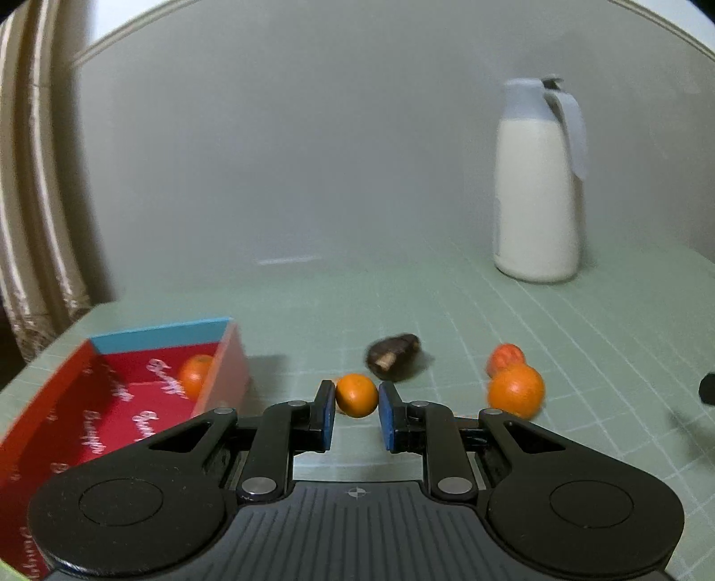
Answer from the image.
Q1. Cutting the photo along a vertical line between the dark fruit at (391, 358) and the small orange at (507, 354), which half, left or right, would the dark fruit at (391, 358) end up in?
A1. Left.

Q2. To start with the leftmost of the two items in the image, which should the arm pick up, the small orange at (507, 354) or the dark fruit at (391, 358)?
A2. The dark fruit.

